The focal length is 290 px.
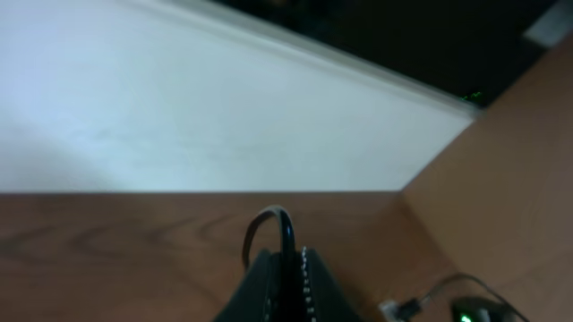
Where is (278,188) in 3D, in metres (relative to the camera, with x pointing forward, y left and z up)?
(0.766, 0.026, -0.070)

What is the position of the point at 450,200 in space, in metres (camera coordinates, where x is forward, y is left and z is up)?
(0.958, -0.537, -0.130)

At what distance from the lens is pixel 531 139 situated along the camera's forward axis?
80.1 centimetres

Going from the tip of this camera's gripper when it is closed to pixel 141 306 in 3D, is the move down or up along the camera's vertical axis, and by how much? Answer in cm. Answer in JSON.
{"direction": "down", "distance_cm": 18.9}

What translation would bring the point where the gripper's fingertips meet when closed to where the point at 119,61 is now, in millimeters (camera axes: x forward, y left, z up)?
(296, 229, 170)

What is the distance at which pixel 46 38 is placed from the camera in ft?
1.12

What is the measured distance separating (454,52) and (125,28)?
2.491 ft

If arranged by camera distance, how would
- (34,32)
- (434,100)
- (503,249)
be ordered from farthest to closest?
1. (503,249)
2. (434,100)
3. (34,32)

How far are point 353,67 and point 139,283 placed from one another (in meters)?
0.55

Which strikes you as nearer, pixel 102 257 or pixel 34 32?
pixel 34 32

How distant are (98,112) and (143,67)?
0.326 feet

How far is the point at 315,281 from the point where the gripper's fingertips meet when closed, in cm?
2.6

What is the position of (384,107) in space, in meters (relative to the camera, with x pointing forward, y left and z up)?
(0.700, -0.231, 0.129)

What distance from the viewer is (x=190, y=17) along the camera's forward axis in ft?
1.30

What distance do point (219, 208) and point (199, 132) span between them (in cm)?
19.7

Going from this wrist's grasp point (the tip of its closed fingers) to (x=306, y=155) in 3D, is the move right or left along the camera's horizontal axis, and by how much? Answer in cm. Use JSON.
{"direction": "right", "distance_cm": 4.4}

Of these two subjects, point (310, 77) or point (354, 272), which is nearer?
point (310, 77)

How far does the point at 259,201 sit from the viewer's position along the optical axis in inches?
28.46

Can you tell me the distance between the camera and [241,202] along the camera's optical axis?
692 millimetres

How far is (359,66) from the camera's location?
1.992ft

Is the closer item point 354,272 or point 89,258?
point 89,258

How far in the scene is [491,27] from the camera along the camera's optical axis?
2.433ft

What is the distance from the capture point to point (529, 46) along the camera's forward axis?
815mm

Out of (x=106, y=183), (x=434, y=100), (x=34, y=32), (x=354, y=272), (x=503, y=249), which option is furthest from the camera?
(x=503, y=249)

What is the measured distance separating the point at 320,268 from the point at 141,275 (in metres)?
0.49

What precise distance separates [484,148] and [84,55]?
101.5 cm

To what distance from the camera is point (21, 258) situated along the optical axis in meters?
0.41
